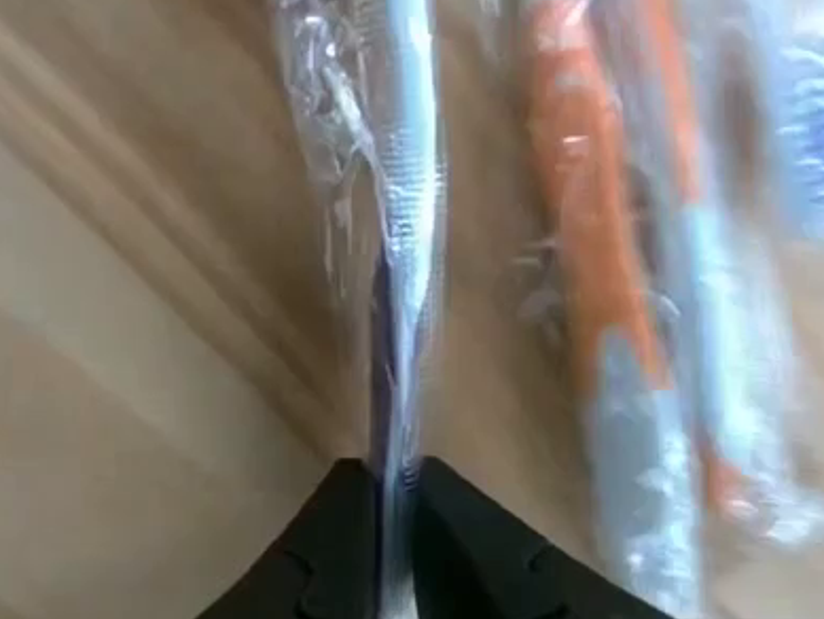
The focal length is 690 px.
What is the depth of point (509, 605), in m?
0.062
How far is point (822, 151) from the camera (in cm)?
12.0
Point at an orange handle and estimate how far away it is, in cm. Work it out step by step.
Location: (575, 113)
Opposite edges: (550, 202), (627, 188)
Size in the image = √((627 − 550)² + (202 − 188)²) = 78 px
Real size ≈ 1.2 cm
Distance from the camera = focal length × real size ÷ size in the image = 690 × 1.2 ÷ 78 = 10.6 cm
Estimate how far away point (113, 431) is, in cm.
10.5
